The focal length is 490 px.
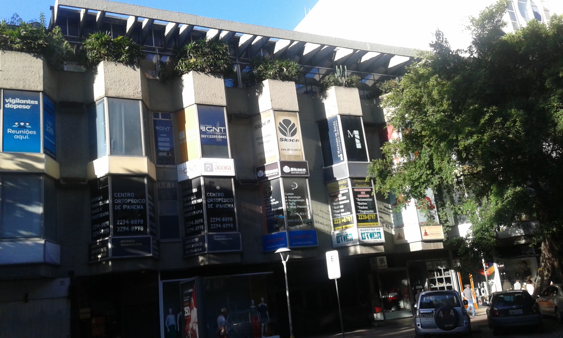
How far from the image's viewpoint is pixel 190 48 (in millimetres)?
21125

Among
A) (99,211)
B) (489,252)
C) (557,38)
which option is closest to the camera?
(557,38)

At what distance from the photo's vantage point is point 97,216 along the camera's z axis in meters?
18.0

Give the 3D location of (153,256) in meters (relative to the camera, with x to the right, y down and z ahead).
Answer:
(-4.72, 3.22, 18.00)

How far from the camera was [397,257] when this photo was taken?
25047mm

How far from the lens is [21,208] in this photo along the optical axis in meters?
16.5

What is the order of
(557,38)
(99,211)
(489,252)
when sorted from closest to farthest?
(557,38) → (99,211) → (489,252)

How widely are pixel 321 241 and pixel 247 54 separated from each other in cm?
1027

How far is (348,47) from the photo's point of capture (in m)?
25.9

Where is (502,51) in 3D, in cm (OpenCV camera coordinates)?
(710, -378, 1560)

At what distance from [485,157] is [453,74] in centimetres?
365

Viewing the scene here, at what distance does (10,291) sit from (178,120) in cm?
899

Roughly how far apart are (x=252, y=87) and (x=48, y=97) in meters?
8.75

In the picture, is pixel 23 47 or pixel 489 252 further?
pixel 489 252

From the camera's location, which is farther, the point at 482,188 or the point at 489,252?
the point at 489,252

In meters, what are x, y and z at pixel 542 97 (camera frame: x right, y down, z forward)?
(7.61, -2.09, 14.20)

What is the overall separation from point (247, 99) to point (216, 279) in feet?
28.0

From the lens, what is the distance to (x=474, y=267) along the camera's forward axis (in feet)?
71.1

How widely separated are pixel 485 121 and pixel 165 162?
12.4 meters

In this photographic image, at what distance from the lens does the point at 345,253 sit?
2170 cm

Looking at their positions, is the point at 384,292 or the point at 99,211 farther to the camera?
the point at 384,292

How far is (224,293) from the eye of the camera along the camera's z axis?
1898 centimetres

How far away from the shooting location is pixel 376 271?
24.0 metres
